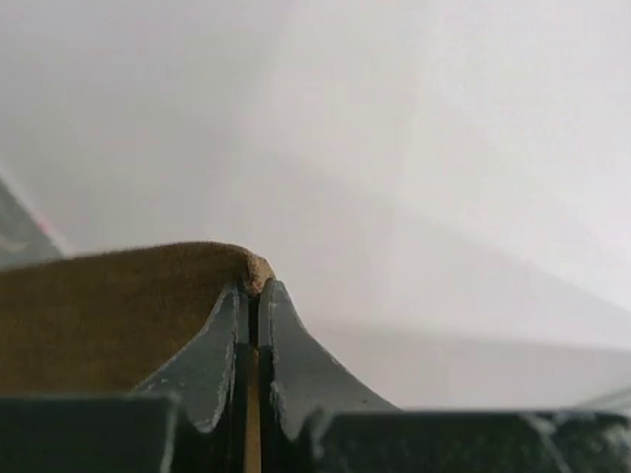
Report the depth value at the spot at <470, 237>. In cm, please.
About 93.9 cm.
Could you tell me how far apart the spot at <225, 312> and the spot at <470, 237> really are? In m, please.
0.861 m
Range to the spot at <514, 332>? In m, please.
It's roughly 1.043 m from the lens.
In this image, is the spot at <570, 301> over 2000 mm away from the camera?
no
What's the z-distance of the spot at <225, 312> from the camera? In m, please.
It's 0.120 m away.
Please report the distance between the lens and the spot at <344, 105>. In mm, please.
I'd estimate 821 mm.
